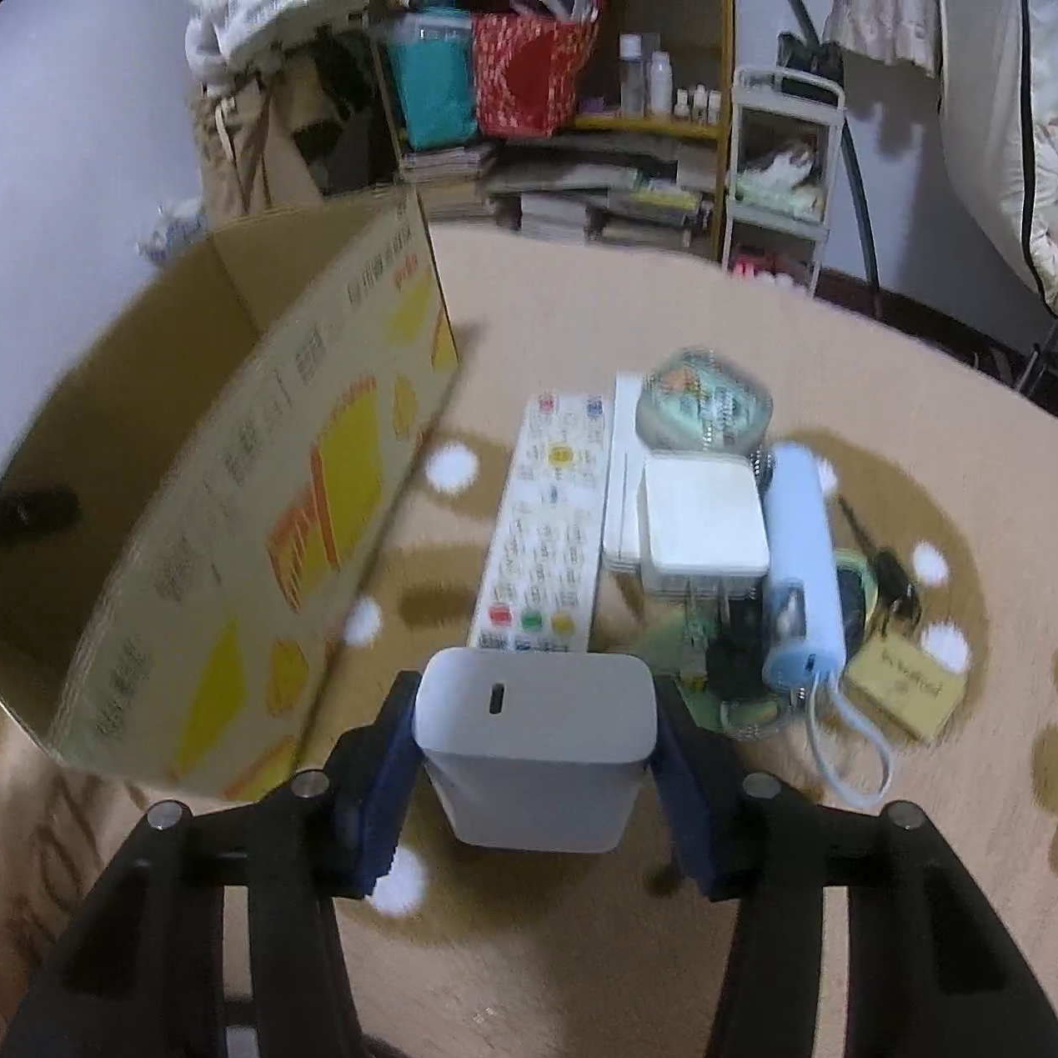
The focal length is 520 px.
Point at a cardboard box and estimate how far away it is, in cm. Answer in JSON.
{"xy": [237, 438], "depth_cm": 12.9}
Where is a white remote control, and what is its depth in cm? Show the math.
Position in the image: (538, 589)
Endpoints: (498, 515), (601, 531)
Apparent size = √((601 − 498)² + (531 − 515)²) = 104 px
Actual size ≈ 4.2 cm
Distance from the camera = focal length × actual size ÷ apparent size = 520 × 4.2 ÷ 104 = 21.0 cm
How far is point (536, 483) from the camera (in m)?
0.219
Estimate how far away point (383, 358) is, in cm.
19.5
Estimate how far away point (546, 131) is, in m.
0.682
